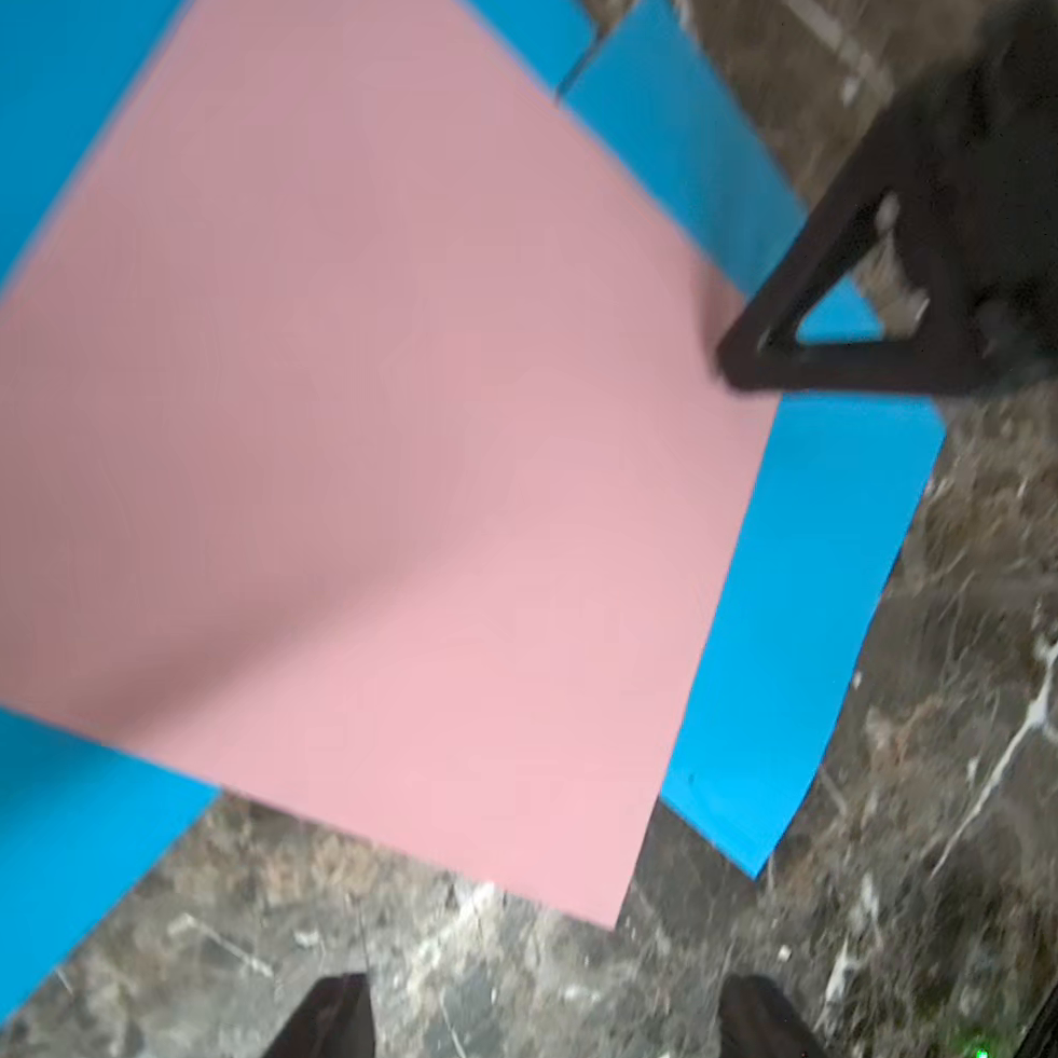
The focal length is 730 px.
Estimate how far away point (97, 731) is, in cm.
14.5
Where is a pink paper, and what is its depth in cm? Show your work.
Position in the image: (308, 507)
Edge pixels: (202, 778), (481, 27)
Size in pixels = √((481 - 202)² + (778 - 27)²) = 801 px
True size ≈ 19.0 cm
Distance = focal length · true size / size in pixels = 730 · 19.0 / 801 = 17.3 cm
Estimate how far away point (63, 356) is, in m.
0.14
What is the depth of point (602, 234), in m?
0.21
